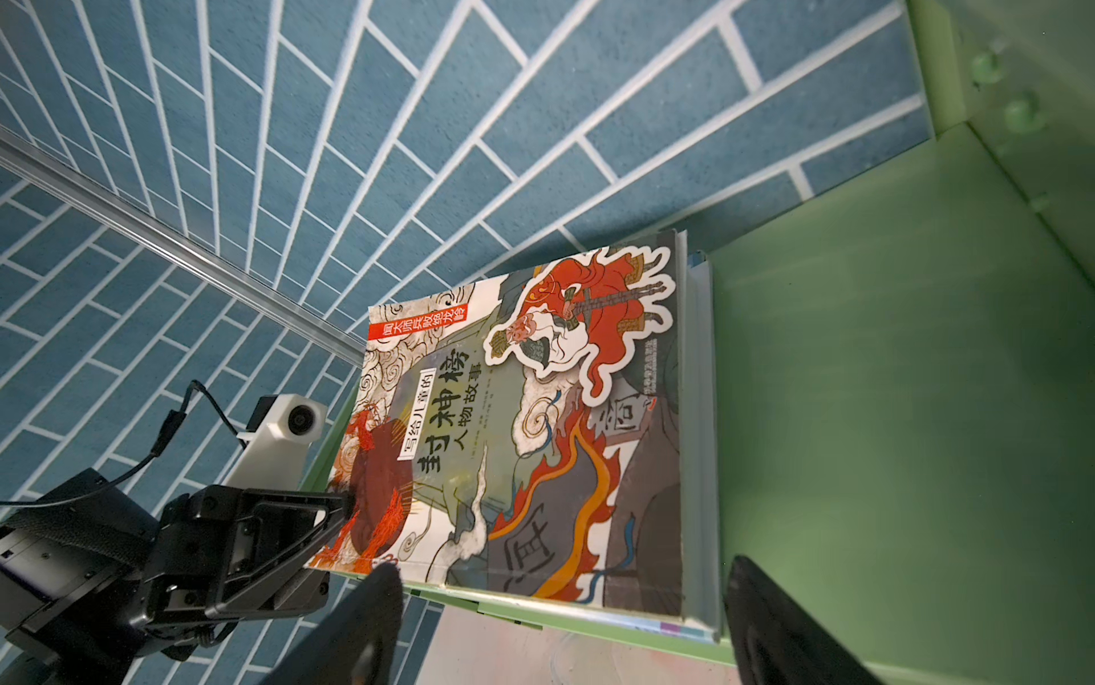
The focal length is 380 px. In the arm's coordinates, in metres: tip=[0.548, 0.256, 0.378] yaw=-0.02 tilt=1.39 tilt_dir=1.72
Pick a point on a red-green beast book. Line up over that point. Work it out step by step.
Red-green beast book: pixel (532, 446)
Going straight down, the gripper lands at: (677, 634)
Gap right in the image ~ -0.049 m
Gap up in the image ~ 0.082 m
Image right, in the arm's axes = (cos(yaw), sin(yaw)) = (cos(-0.02), sin(-0.02)) = (1.000, -0.020)
Image up, in the arm's axes = (-sin(yaw), cos(yaw)) = (0.020, 1.000)
Move = gap right * image right + gap up * image up = -0.049 * (1.000, -0.020) + 0.082 * (0.020, 1.000) = (-0.047, 0.083) m
Goal = tip + move = (0.548, 0.256) + (-0.047, 0.083) = (0.501, 0.339) m
Distance to move = sqrt((-0.047)**2 + 0.083**2) = 0.095 m
Lined up before moving (within 0.02 m)? 0.095 >= 0.02, so no
